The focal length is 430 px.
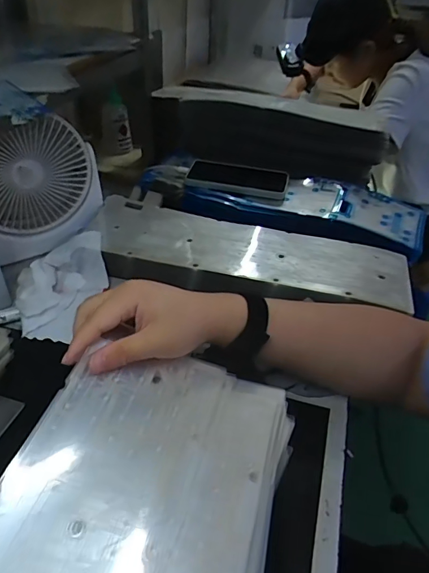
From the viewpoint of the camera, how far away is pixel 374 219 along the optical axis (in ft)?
2.226

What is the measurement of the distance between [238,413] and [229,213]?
1.243 feet

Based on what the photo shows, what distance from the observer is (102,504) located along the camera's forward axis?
0.987 ft

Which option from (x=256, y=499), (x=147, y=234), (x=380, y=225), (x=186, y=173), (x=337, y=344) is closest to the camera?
(x=256, y=499)

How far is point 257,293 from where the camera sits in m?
0.532

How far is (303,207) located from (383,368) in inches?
13.05

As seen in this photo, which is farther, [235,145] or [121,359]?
[235,145]

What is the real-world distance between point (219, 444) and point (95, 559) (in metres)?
0.114

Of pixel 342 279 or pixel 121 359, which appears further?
pixel 342 279

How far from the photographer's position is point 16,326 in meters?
0.528

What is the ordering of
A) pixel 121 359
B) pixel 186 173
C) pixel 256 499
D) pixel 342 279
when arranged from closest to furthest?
pixel 256 499 < pixel 121 359 < pixel 342 279 < pixel 186 173

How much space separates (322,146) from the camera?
2.526ft

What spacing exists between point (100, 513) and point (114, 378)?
0.353ft

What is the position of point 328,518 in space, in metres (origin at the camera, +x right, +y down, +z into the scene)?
(0.093, 0.189, 0.352)

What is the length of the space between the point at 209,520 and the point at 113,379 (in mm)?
138

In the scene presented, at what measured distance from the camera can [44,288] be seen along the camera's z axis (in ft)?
1.753

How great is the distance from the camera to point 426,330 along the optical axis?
17.27 inches

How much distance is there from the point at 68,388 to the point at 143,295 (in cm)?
9.6

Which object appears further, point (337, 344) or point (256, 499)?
point (337, 344)

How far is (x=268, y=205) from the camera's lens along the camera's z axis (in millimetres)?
691

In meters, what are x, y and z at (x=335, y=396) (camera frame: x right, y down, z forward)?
(0.125, 0.113, 0.445)

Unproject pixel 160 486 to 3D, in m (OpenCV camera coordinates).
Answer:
(-0.040, 0.145, 0.314)

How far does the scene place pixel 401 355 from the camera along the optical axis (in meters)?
0.426
